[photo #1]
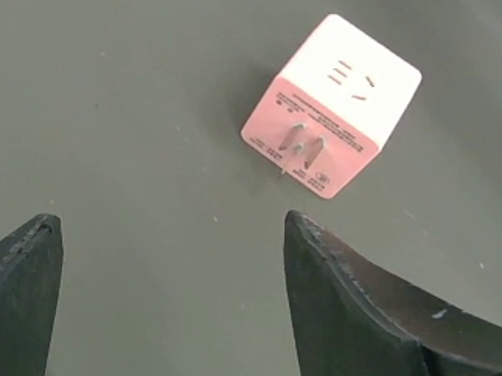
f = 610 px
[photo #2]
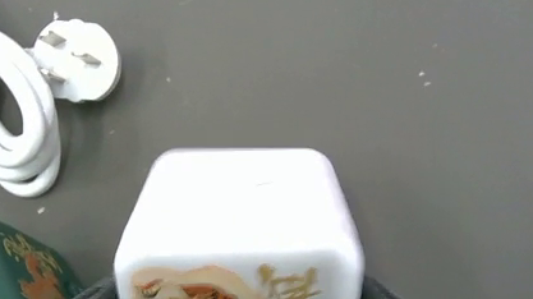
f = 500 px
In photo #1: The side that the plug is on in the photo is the right.
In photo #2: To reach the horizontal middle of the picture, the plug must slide right.
